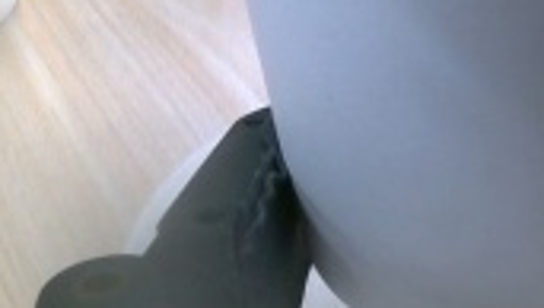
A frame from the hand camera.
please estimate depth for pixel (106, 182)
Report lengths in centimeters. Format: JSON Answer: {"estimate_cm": 18.6}
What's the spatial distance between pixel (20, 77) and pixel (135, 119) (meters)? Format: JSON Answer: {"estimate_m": 0.038}
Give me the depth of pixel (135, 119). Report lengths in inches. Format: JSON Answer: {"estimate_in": 7.8}
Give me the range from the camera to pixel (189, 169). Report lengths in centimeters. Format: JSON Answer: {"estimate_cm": 18.2}
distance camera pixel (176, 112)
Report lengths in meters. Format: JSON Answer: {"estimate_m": 0.197}
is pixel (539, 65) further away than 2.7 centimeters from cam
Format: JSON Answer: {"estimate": true}
